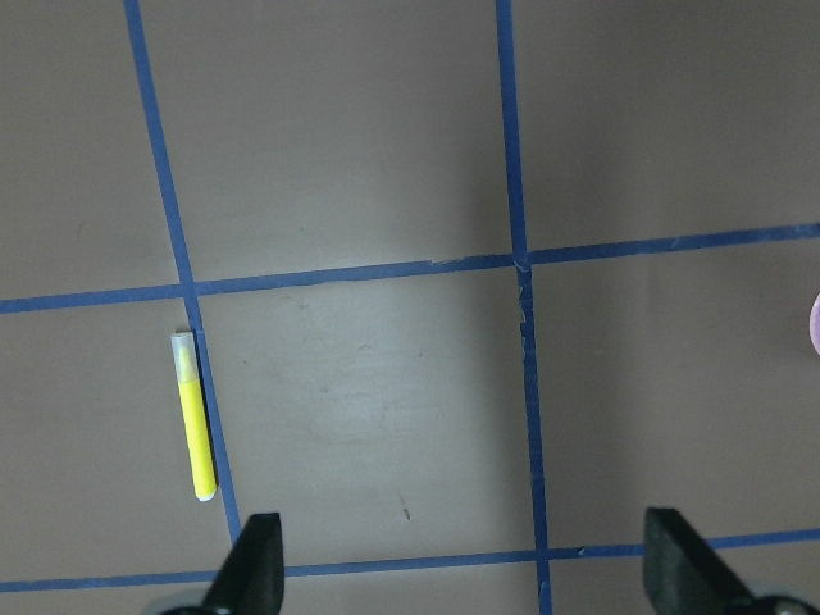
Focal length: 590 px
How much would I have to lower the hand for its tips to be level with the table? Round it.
27 cm
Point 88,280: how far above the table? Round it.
0 cm
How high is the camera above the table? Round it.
42 cm
